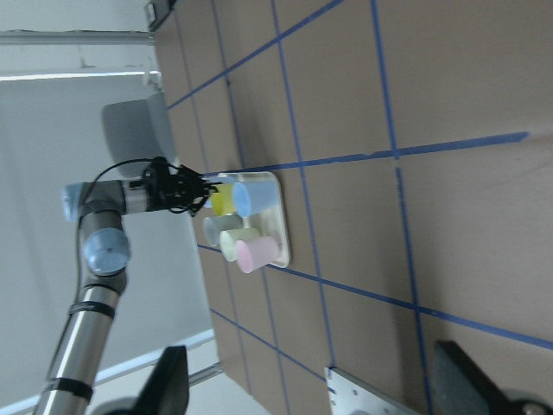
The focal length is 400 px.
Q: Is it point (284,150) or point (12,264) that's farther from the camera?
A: point (12,264)
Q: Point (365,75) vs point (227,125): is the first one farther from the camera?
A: No.
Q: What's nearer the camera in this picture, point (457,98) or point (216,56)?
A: point (457,98)
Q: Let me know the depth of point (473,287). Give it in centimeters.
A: 52.2
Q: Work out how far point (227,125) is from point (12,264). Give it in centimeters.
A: 176.3
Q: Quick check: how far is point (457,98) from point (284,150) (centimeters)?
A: 39.4
